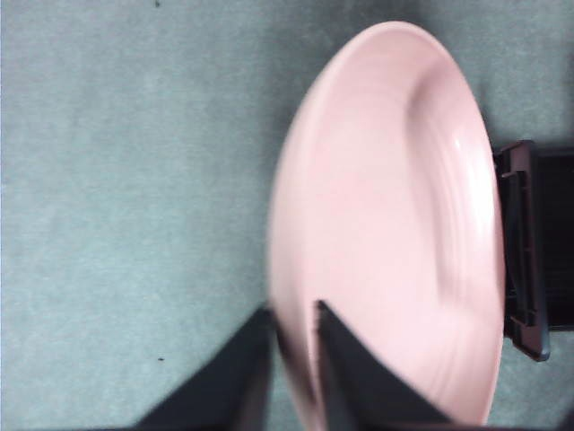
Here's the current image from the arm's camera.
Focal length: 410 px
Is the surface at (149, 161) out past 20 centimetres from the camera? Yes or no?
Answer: Yes
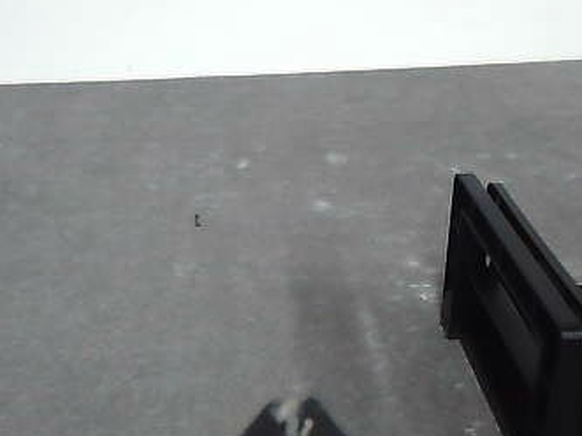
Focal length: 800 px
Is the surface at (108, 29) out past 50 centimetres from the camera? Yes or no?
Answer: Yes
